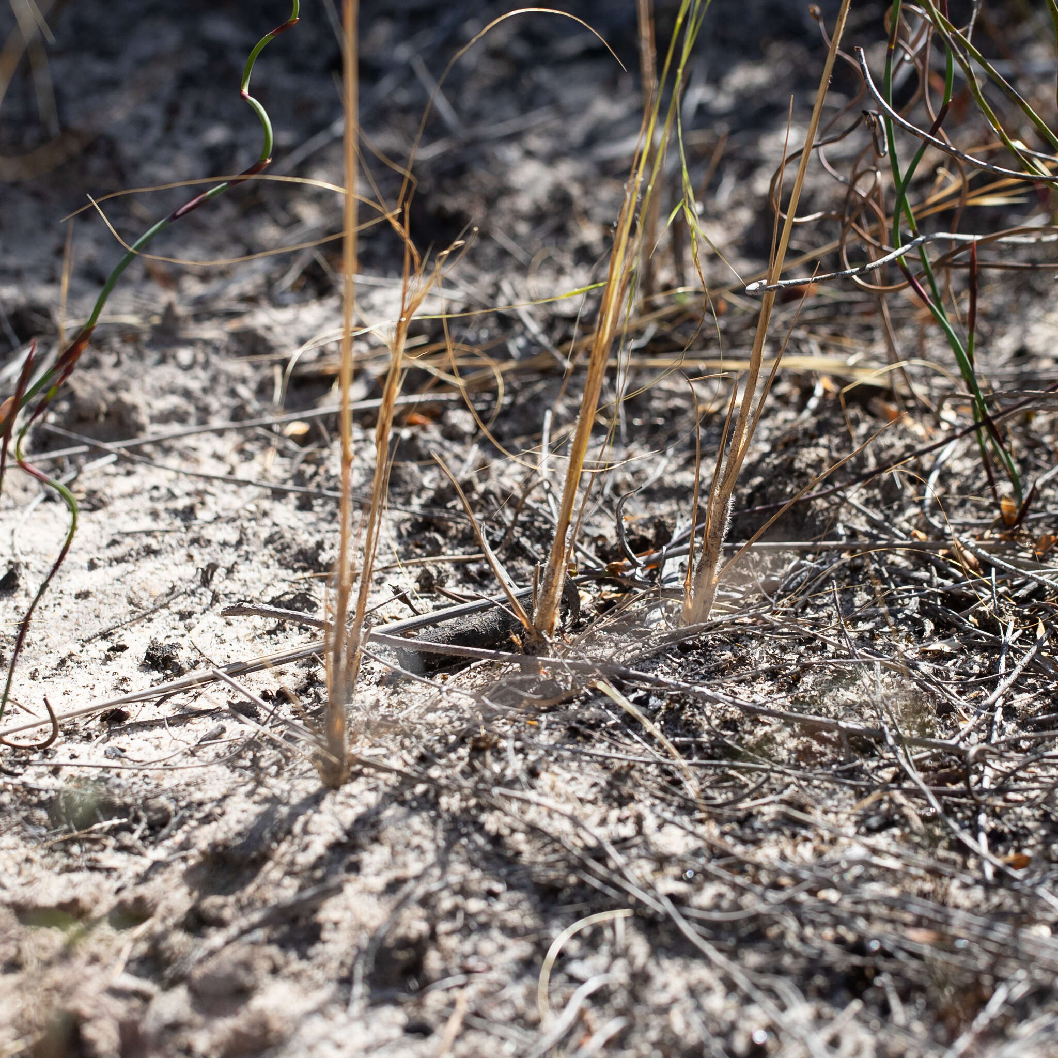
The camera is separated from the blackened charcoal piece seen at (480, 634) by 33 cm.
